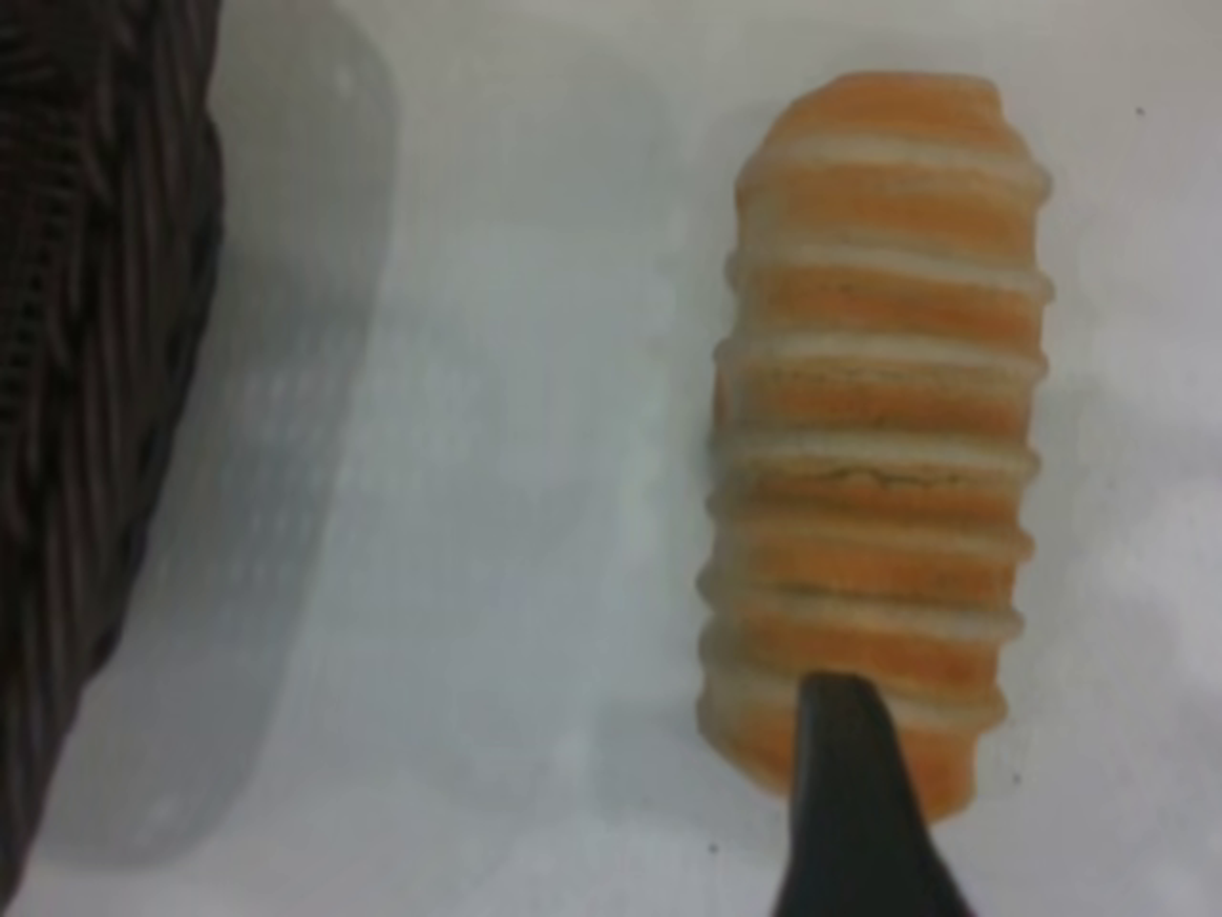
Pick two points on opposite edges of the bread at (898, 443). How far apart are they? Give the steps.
True size ≈ 6.3 cm
Edge pixels: (714, 429), (1036, 454)
Size in the image = √((1036 − 714)² + (454 − 429)²) = 323 px
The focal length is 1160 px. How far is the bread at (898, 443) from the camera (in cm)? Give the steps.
Depth = focal length × true size ÷ size in the image = 1160 × 6.3 ÷ 323 = 22.6 cm
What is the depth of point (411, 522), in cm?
26.5
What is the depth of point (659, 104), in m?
0.268
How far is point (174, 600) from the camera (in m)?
0.266
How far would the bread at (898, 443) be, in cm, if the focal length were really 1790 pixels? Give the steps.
Depth = focal length × true size ÷ size in the image = 1790 × 6.3 ÷ 323 = 34.9 cm
